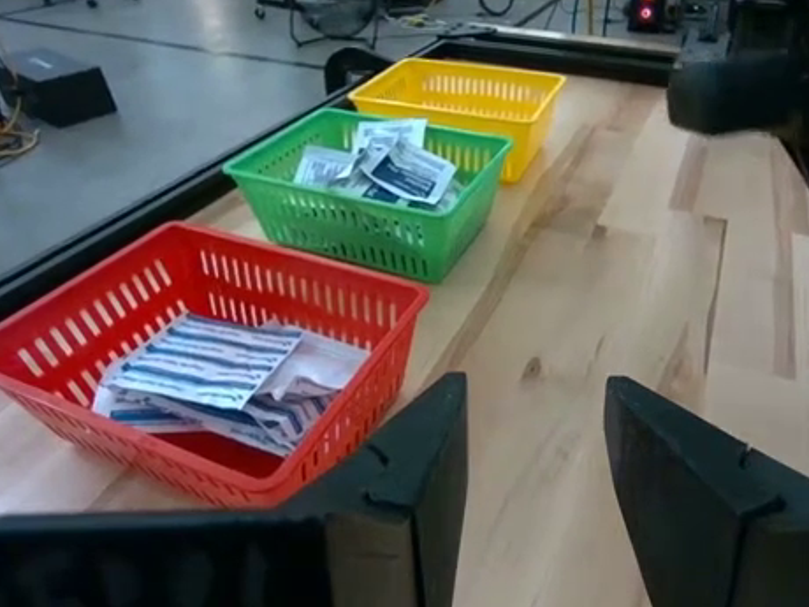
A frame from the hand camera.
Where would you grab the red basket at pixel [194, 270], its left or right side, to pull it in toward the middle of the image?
Right

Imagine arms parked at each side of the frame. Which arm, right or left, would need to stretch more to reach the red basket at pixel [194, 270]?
Right

